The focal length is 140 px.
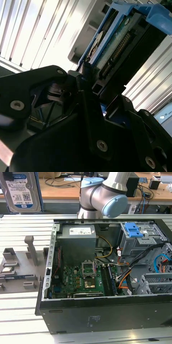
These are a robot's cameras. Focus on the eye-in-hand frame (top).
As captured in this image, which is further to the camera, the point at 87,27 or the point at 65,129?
the point at 87,27

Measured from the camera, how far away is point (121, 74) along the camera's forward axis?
122 millimetres

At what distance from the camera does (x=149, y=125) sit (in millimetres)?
110

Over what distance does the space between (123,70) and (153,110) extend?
1.797 feet

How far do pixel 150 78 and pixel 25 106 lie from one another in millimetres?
519

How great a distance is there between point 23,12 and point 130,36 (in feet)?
1.395

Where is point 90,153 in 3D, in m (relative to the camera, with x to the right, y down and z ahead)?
(0.002, 0.031, 0.064)

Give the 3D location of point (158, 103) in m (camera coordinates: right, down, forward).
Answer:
(0.297, 0.073, 0.575)

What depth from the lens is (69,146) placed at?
0.067 metres

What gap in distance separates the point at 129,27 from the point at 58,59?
0.410 meters

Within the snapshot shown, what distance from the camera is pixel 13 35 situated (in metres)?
0.463

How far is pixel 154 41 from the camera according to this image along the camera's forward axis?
0.105 m

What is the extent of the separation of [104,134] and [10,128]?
0.150ft

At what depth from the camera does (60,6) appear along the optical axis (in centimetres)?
40.9

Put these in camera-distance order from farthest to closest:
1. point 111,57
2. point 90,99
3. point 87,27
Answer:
1. point 87,27
2. point 111,57
3. point 90,99

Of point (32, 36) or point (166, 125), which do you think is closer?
point (32, 36)

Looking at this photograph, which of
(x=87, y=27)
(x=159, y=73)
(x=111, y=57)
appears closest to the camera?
(x=111, y=57)

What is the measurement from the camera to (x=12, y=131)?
69mm

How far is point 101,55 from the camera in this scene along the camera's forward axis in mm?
155

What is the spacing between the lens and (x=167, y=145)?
3.82 inches

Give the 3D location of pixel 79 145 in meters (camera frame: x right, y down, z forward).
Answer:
(-0.003, 0.029, 0.069)

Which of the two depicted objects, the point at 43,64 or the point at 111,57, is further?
the point at 43,64

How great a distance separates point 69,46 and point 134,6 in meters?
0.366
